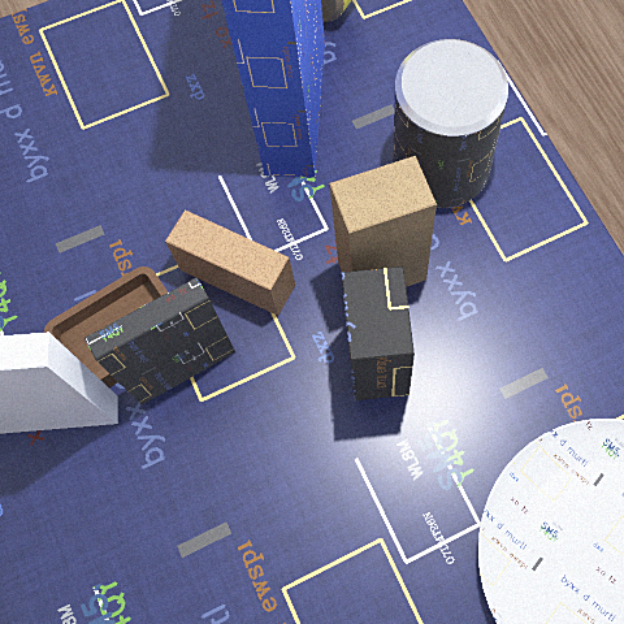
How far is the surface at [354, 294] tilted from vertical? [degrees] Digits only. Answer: 90
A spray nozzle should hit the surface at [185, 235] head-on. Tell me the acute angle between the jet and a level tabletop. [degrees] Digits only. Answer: 90
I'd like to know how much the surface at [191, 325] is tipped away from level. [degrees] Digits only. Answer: 90
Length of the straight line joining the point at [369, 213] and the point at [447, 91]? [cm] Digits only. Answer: 11
